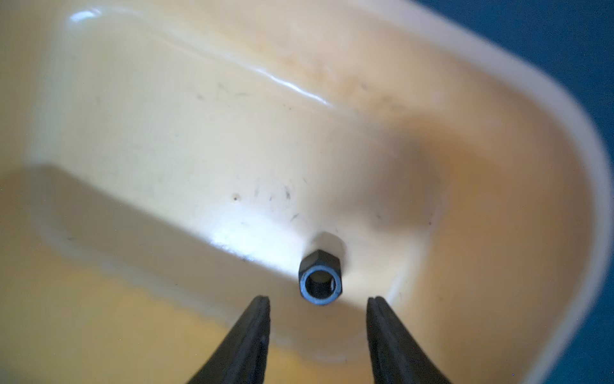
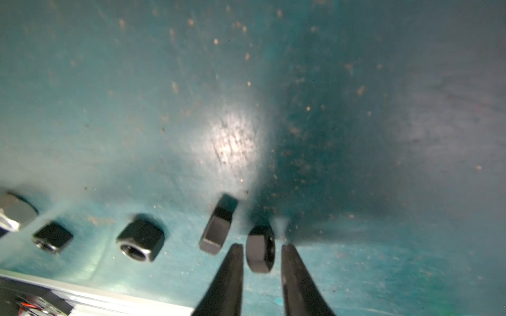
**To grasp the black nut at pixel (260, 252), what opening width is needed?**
Close to 1.5 cm.

